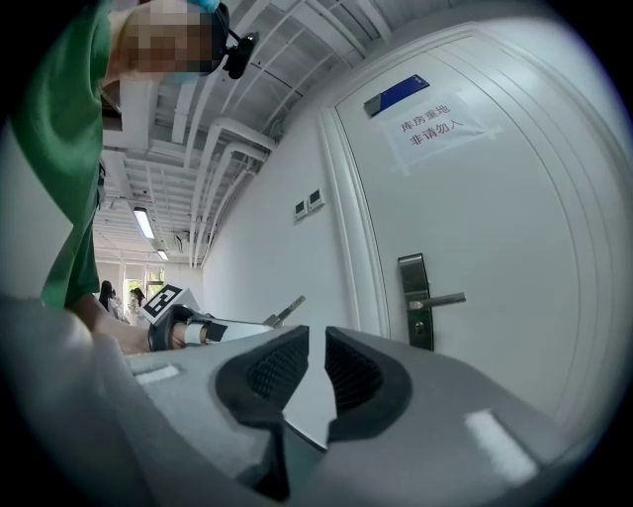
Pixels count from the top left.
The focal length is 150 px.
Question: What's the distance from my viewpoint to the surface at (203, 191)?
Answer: 1427 millimetres

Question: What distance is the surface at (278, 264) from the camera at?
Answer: 853 millimetres

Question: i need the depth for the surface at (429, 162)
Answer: 338 millimetres

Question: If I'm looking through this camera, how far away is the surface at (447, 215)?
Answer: 313 millimetres

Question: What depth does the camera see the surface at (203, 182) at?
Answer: 1239 millimetres

